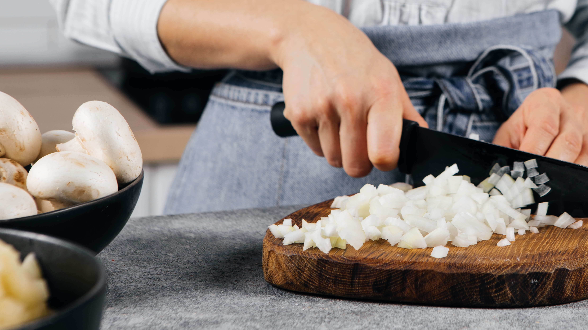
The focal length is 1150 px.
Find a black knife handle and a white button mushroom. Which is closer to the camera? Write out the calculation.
Black knife handle: at (289, 131), depth ≈ 98.9 cm
White button mushroom: at (71, 177), depth ≈ 73.6 cm
Compare the depths: 73.6 < 98.9
Closer to the camera: white button mushroom
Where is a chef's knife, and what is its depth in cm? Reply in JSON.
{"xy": [484, 155], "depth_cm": 92.1}
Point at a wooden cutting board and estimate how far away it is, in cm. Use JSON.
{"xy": [475, 266], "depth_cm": 80.0}
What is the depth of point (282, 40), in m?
0.969
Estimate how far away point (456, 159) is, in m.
0.941
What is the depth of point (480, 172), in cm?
93.4
